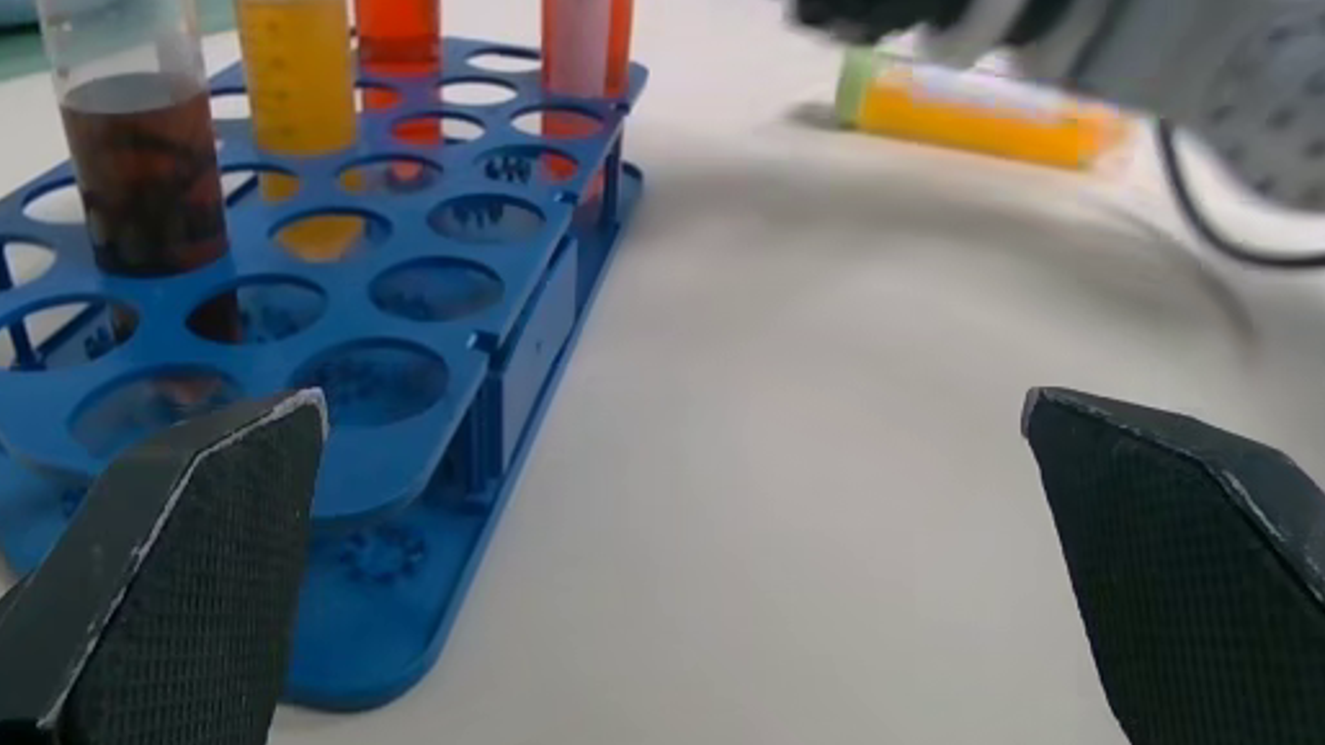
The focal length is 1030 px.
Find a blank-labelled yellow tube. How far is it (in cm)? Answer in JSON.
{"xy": [975, 112], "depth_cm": 42.4}
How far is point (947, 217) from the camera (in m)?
0.367
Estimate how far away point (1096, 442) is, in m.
0.090
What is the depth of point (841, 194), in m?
0.380
